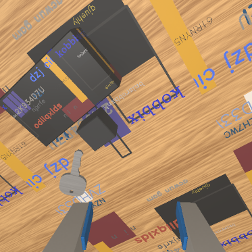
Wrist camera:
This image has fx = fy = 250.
the spot at x=227, y=44 depth estimate ... 18.8 cm
depth of the box at pixel x=61, y=87 ... 17.9 cm
depth diff the key at pixel x=73, y=178 - the cube at pixel x=97, y=129 ... 4.5 cm
far object the spot at x=97, y=30 vs the spot at x=72, y=156 ... The spot at x=72, y=156
the spot at x=129, y=241 depth value ... 28.1 cm
